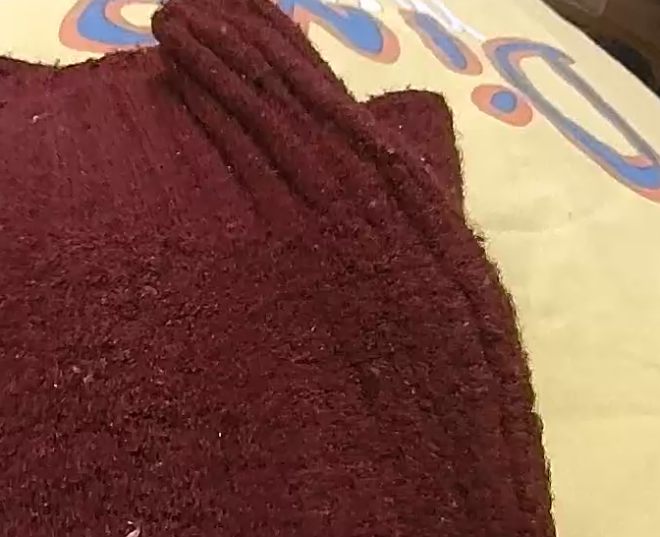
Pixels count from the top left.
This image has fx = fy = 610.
The point at (525, 180) lies at roughly 24.5 centimetres from the camera.
Of the point at (359, 171) and the point at (306, 368), nearest the camera position is the point at (306, 368).
From the lens, the point at (162, 328) is about 11.9 centimetres away.
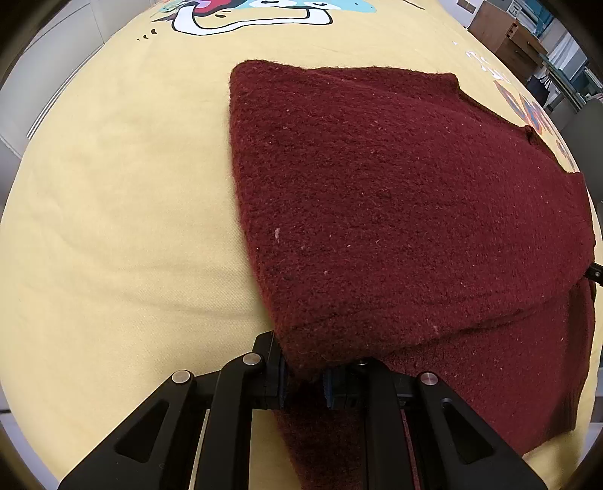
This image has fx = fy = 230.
The point at (410, 209) lies at roughly 10.2 centimetres from the camera.
Of the point at (482, 162) and the point at (244, 371), nearest the camera position is the point at (244, 371).
From the lens, the point at (450, 311) is about 9.1 centimetres away.
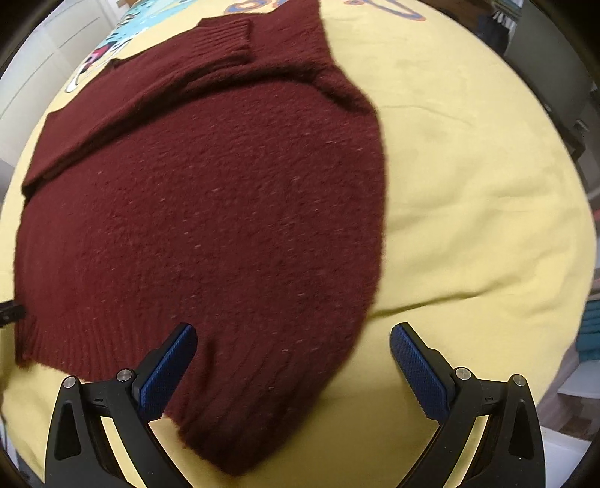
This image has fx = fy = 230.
The point at (126, 181) lies at roughly 13.2 centimetres from the camera.
Of the point at (262, 273) and the point at (258, 64), nearest the camera position is the point at (262, 273).
From the lens, the point at (177, 181) is about 12.6 centimetres away.
